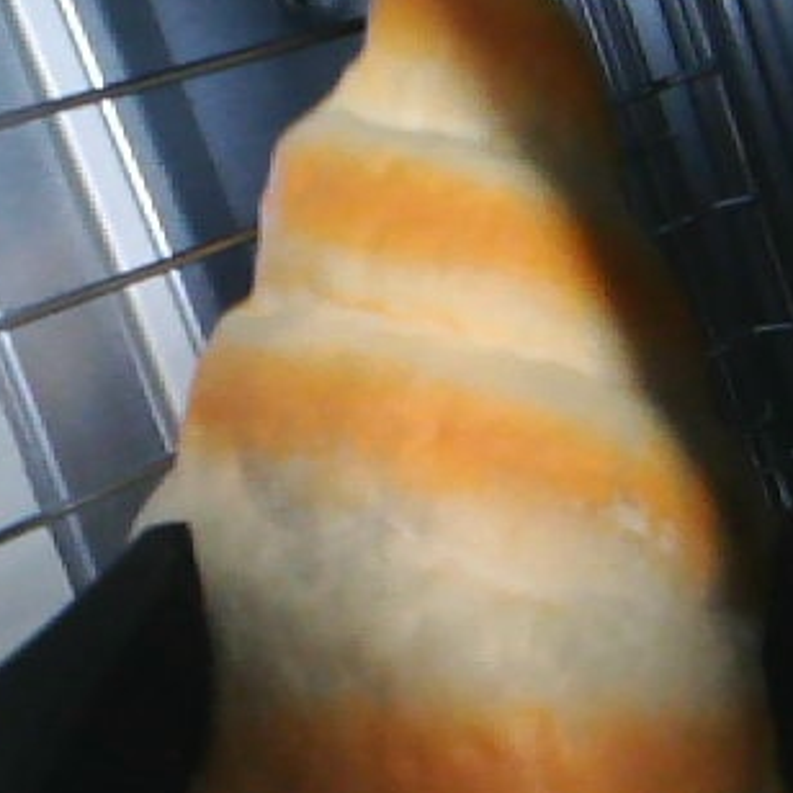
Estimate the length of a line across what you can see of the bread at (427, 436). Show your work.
Actual size ≈ 4.9 cm
Edge pixels: (178, 446), (713, 425)
Apparent size = √((713 − 178)² + (446 − 425)²) = 535 px
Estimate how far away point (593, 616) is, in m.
0.099
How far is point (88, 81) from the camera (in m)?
0.212
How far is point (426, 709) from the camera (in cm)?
9.6
